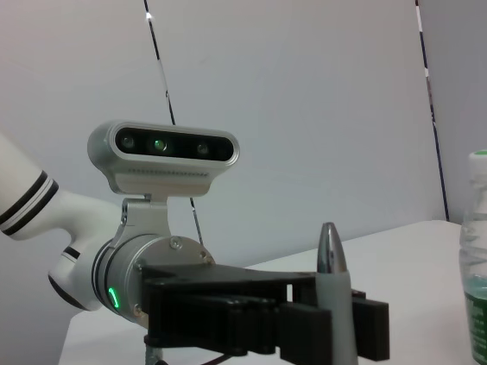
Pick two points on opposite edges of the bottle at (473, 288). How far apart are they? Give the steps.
Physical size ≈ 15.4 cm
Opposite edges: (473, 153), (473, 362)
Size in pixels = 362 − 153 = 209 px
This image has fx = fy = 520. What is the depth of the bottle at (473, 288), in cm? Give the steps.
Distance from the camera = focal length × physical size / size in pixels = 520 × 15.4 / 209 = 38.3 cm
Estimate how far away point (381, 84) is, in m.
0.79
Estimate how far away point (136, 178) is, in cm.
32.5
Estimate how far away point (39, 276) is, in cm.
76.2
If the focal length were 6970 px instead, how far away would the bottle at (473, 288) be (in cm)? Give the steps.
Distance from the camera = focal length × physical size / size in pixels = 6970 × 15.4 / 209 = 513.6 cm
